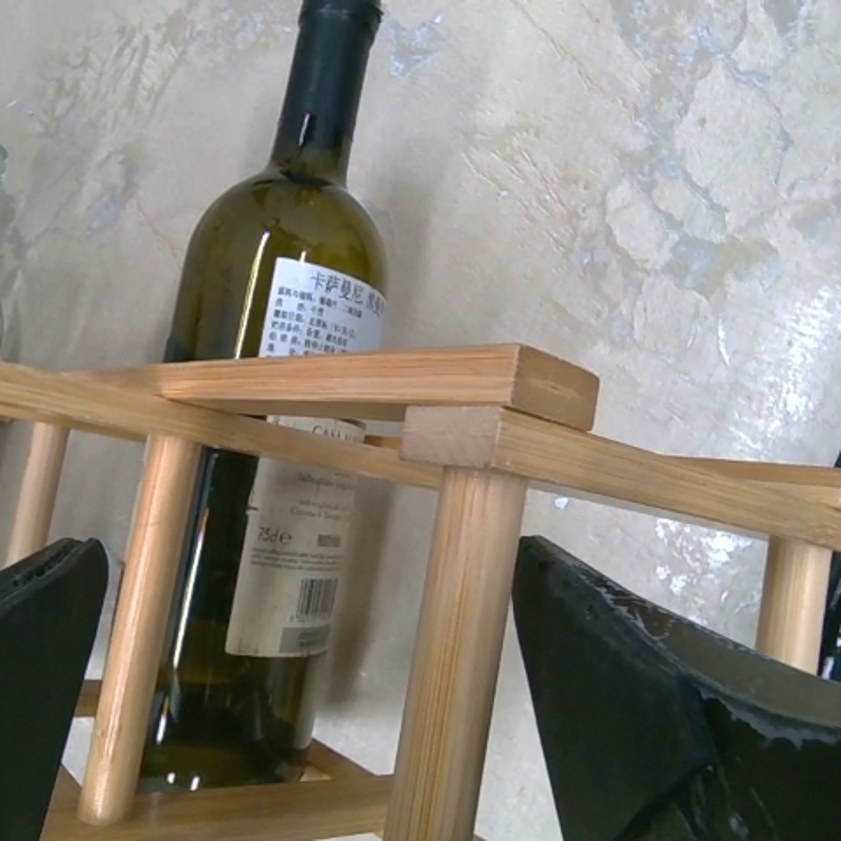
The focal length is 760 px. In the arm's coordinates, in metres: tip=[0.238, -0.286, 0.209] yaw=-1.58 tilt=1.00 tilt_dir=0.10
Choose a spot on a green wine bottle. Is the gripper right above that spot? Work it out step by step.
Green wine bottle: pixel (295, 537)
Spot straight below the gripper: (392, 553)
Error right in the image: about -0.020 m
Error up in the image: about 0.006 m
Image right, in the arm's axes = (cos(yaw), sin(yaw)) = (cos(-1.58), sin(-1.58)) = (-0.009, -1.000)
Image up, in the arm's axes = (-sin(yaw), cos(yaw)) = (1.000, -0.009)
Move = error right * image right + error up * image up = -0.020 * (-0.009, -1.000) + 0.006 * (1.000, -0.009) = (0.006, 0.020) m
New position = tip + move = (0.238, -0.286) + (0.006, 0.020) = (0.244, -0.266) m
Distance to move = sqrt(0.006^2 + 0.020^2) = 0.021 m
Lined up (within 0.02 m)? 0.021 >= 0.02, so no
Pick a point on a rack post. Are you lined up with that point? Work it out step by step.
Rack post: pixel (459, 633)
Spot straight below the gripper: (392, 553)
Error right in the image: about 0.030 m
Error up in the image: about -0.011 m
Image right, in the arm's axes = (cos(yaw), sin(yaw)) = (cos(-1.58), sin(-1.58)) = (-0.009, -1.000)
Image up, in the arm's axes = (-sin(yaw), cos(yaw)) = (1.000, -0.009)
Move = error right * image right + error up * image up = 0.030 * (-0.009, -1.000) + (-0.011) * (1.000, -0.009) = (-0.011, -0.030) m
New position = tip + move = (0.238, -0.286) + (-0.011, -0.030) = (0.227, -0.316) m
Distance to move = sqrt((-0.011)^2 + (-0.030)^2) = 0.032 m
Lined up (within 0.02 m)? 0.032 >= 0.02, so no
